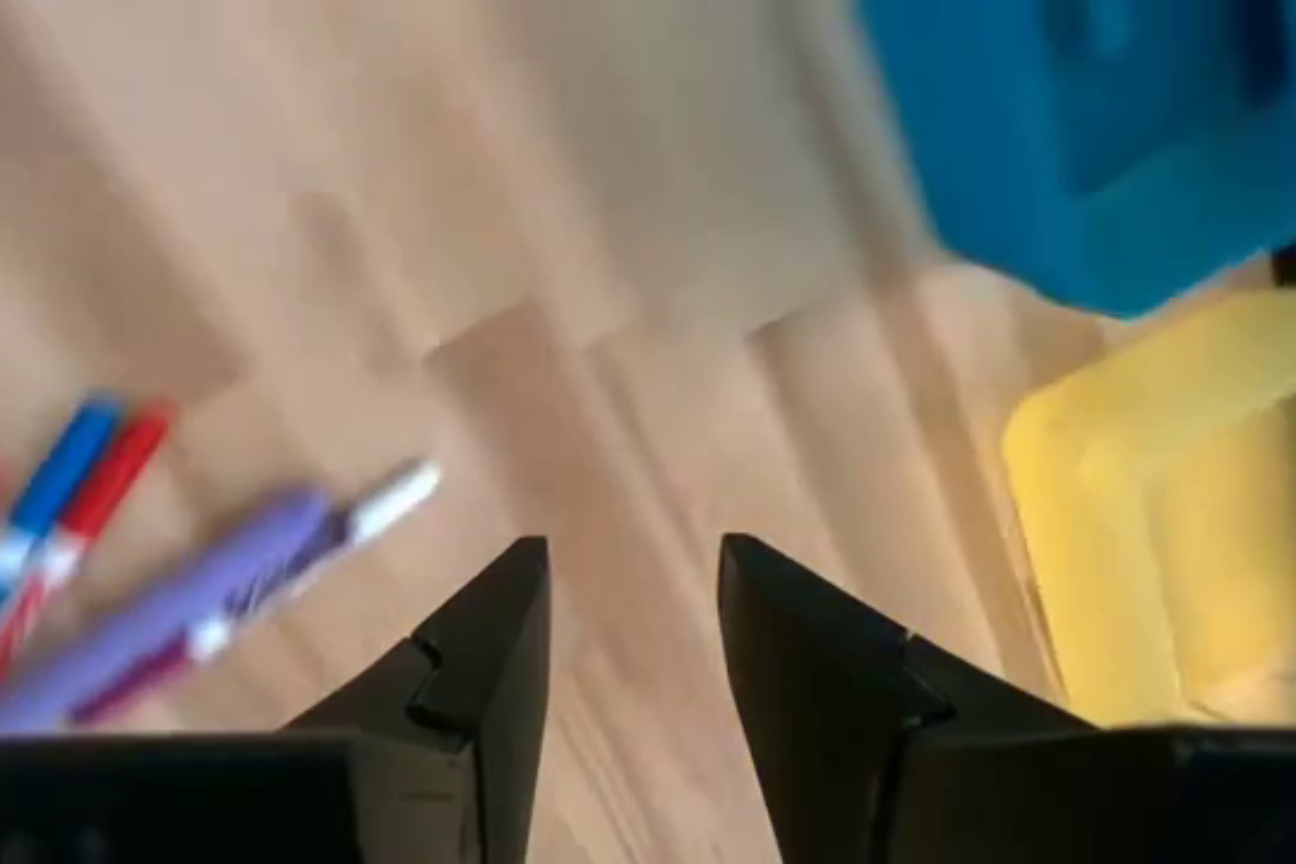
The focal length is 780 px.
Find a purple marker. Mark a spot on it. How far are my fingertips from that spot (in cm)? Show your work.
Where the fingertips would meet: pixel (639, 566), depth ≈ 10.9 cm
Purple marker: pixel (166, 634), depth ≈ 23.6 cm
Ahead = object depth − fingertip depth = 23.6 − 10.9 = 12.7 cm
Right of the fingertips ≈ -13.2 cm
Down from the fingertips ≈ 4.3 cm
Distance = √(ahead² + right² + down²) = √(12.7² + (-13.2)² + 4.3²) = 18.8 cm
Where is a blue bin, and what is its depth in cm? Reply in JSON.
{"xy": [1107, 116], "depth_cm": 25.3}
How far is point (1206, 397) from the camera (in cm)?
22.3
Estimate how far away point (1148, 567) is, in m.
0.230
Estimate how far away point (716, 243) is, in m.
0.245
